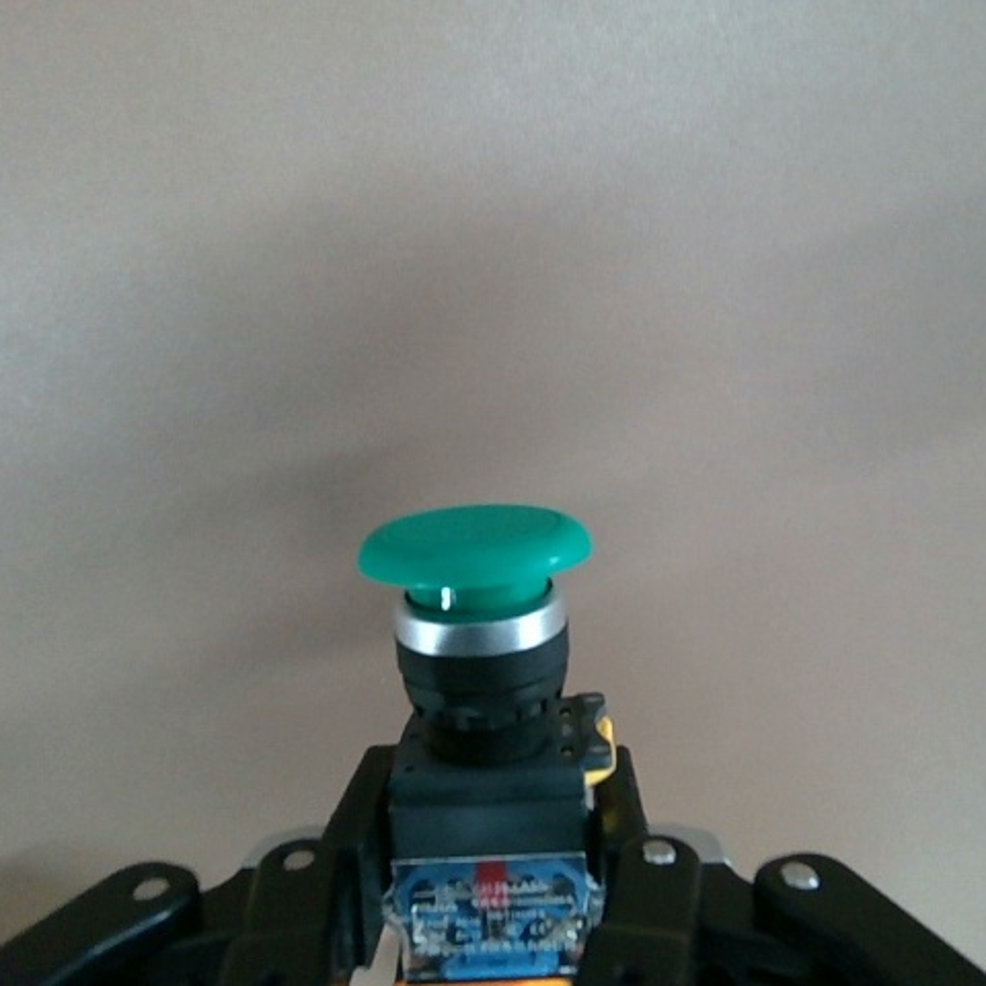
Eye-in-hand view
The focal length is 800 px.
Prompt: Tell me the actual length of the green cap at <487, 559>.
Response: Approx. 3.7 centimetres.

